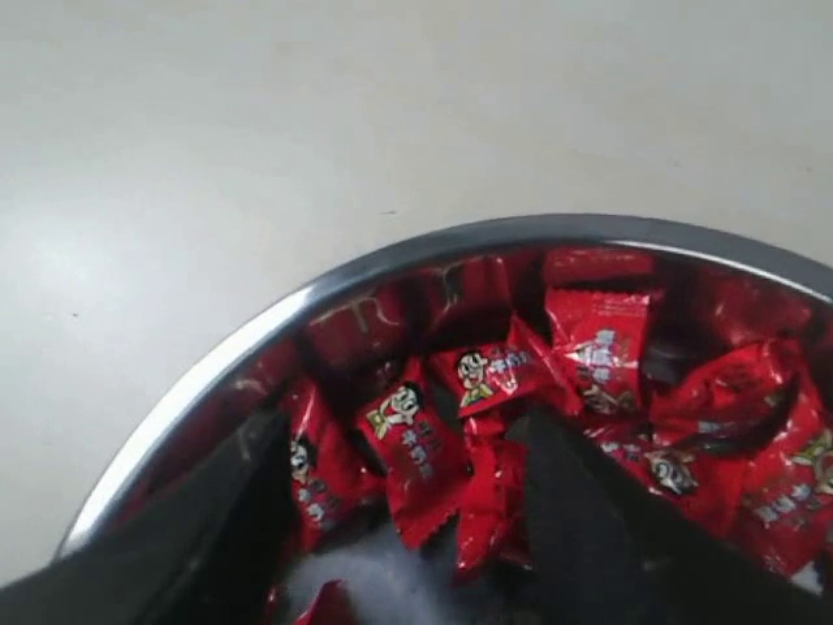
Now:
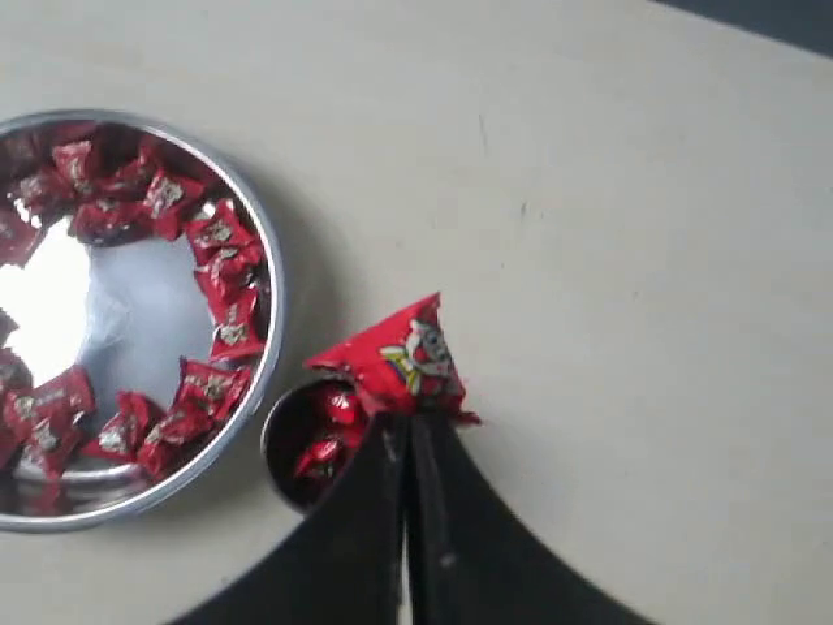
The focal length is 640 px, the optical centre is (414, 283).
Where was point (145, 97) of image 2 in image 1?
[684, 186]
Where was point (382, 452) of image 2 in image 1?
on the gripper
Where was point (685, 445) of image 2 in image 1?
out of view
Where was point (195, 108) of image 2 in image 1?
[805, 228]
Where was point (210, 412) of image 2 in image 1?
out of view
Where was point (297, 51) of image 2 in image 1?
out of view
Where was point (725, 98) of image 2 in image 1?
out of view
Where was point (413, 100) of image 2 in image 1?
out of view
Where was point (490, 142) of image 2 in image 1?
out of view
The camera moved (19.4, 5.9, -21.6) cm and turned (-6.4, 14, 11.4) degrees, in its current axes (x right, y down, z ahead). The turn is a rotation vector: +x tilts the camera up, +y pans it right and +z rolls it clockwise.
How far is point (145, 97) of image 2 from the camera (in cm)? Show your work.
Match in image 1: (684, 186)
Lens distortion: small
Without the rotation = (684, 186) rotated by (6.4, -14, -11.4) degrees = (490, 85)
Shift in x = 490 - 145 = 345 px
Pixels from centre = 490 - 414 = 76 px
Depth = (focal length · move right - pixels from centre · move ahead) / shift = (640 · 19.4 - 76 · (-21.6)) / 345 = (12416 - (-1641.6)) / 345 = 14057.6 / 345 = 40.7 cm
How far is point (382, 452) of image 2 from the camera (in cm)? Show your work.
Match in image 1: it moves with the camera, so can't triangulate
Depth ≈ 9.8 cm
